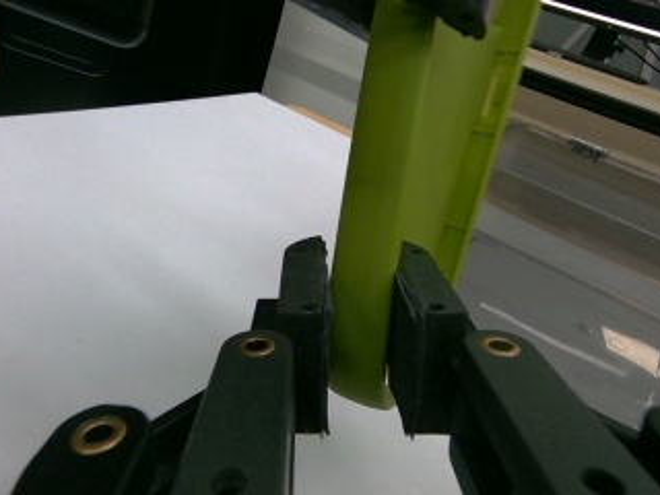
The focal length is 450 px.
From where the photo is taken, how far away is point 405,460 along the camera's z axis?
0.183 m

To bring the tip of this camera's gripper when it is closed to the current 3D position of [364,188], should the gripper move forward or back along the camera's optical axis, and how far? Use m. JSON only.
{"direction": "back", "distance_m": 0.031}

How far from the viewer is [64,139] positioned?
0.326 metres

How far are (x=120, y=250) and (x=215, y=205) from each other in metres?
0.083

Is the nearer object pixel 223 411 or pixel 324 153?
pixel 223 411

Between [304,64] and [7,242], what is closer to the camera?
[7,242]

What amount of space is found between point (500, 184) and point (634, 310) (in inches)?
5.59

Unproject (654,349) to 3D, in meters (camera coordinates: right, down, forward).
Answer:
(0.223, 0.070, 0.314)

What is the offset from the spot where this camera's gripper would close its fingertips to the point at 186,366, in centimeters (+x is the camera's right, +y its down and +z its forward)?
(-6.6, 4.4, 7.7)

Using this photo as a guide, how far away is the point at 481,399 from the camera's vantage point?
0.202 ft

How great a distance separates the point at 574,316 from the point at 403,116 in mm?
301

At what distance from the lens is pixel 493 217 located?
398 millimetres

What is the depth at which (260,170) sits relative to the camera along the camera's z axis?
0.377m

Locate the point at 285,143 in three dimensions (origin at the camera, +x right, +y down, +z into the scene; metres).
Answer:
(-0.045, -0.104, 0.446)

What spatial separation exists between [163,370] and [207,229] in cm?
11.4

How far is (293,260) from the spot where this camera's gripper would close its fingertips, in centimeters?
2.4

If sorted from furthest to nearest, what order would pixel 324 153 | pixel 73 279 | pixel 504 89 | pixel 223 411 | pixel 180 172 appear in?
pixel 324 153 → pixel 180 172 → pixel 73 279 → pixel 504 89 → pixel 223 411

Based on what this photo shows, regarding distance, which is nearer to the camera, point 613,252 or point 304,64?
point 613,252

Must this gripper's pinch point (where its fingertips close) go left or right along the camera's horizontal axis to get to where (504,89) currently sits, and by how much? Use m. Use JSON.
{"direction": "right", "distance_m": 0.058}

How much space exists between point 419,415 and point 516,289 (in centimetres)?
28.1

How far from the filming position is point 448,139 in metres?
0.137

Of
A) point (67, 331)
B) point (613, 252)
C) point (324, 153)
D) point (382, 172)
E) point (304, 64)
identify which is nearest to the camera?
point (382, 172)

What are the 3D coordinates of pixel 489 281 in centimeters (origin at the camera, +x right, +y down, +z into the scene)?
(11.6, 2.5, 32.9)

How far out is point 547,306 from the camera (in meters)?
0.323

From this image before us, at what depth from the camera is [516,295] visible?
12.72 inches

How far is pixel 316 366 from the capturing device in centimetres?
7.5

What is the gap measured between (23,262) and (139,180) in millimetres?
112
